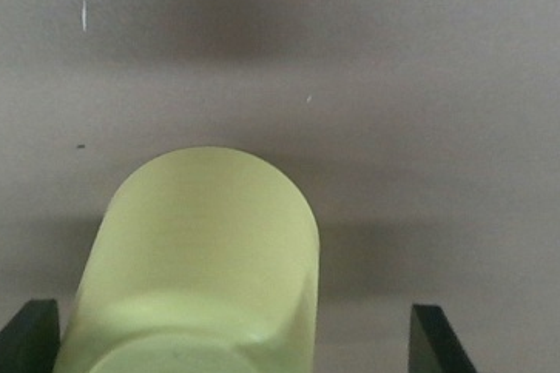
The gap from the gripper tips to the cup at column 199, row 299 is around 3.7 cm.
